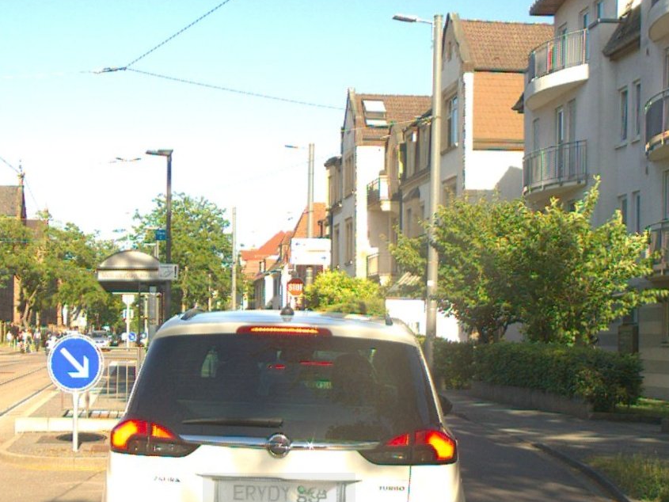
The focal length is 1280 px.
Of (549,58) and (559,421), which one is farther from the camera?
(549,58)

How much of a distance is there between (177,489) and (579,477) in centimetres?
990

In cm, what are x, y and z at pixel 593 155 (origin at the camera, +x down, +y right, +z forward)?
(-247, 704, 3594)

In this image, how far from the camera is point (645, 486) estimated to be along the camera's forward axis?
11431 millimetres

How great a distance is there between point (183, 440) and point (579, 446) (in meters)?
12.7

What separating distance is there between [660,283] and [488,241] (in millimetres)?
4181

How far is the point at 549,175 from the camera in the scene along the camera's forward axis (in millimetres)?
39629

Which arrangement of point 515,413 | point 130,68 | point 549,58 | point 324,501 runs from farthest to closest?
1. point 549,58
2. point 515,413
3. point 130,68
4. point 324,501

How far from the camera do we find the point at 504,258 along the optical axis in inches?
1219

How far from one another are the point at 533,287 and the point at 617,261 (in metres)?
2.10

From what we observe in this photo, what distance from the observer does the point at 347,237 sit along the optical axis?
70925mm

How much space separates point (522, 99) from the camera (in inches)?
1668

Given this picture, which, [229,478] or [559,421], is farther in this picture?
[559,421]

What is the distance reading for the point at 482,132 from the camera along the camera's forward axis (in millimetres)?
50897

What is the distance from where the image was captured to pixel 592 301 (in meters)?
28.5

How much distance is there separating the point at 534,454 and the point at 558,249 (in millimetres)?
12077

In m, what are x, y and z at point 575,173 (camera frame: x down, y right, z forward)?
(-2.07, 6.79, 37.12)

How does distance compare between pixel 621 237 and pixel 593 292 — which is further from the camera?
pixel 621 237

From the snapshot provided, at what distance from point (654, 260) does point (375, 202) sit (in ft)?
121

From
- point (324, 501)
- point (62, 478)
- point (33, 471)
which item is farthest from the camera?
point (33, 471)

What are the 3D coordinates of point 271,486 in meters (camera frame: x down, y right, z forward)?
(1.05, -0.30, 5.93)

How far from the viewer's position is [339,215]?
73.7 meters

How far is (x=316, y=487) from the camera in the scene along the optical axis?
19.0 feet
